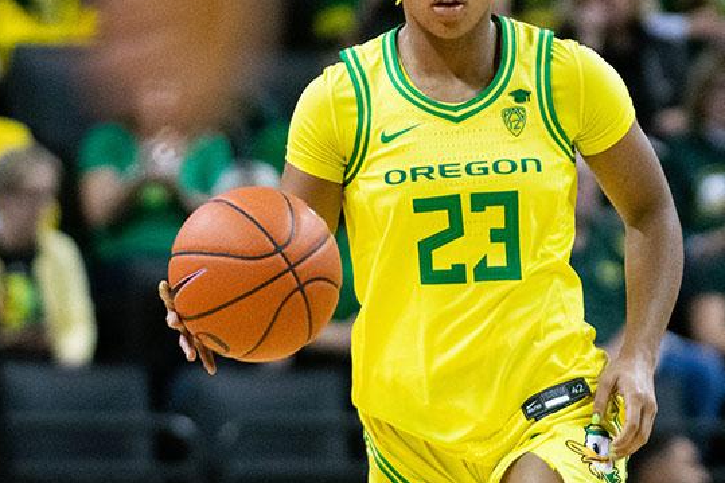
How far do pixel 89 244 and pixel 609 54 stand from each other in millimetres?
2816

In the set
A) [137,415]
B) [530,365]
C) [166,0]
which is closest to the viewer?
[166,0]

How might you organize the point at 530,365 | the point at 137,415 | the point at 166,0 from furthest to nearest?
the point at 137,415 → the point at 530,365 → the point at 166,0

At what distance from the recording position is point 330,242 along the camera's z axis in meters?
9.86

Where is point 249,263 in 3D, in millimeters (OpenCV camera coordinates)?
(-234, 45, 9697)

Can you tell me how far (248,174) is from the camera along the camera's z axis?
19184 mm

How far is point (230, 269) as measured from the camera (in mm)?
9713

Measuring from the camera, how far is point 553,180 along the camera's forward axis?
1017cm

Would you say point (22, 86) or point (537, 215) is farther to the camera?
point (22, 86)

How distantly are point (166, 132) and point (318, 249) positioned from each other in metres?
5.60

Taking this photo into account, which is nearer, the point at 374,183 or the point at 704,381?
the point at 374,183

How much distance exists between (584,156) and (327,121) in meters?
0.61

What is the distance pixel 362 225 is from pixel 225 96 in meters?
6.24

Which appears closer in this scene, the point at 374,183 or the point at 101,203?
the point at 374,183

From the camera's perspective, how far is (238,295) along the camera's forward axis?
970cm

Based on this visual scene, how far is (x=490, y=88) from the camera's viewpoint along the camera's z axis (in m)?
10.2

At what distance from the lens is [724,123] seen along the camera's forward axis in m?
20.6

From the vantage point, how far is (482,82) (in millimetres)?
10254

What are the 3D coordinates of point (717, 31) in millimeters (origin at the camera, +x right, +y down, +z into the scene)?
(1687, -997, 22210)

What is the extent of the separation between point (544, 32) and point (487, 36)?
16cm

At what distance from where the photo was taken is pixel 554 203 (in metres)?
10.2

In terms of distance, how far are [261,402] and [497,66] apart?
8.63 m

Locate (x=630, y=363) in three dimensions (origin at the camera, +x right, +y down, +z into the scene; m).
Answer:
(0.58, 0.27, 10.16)
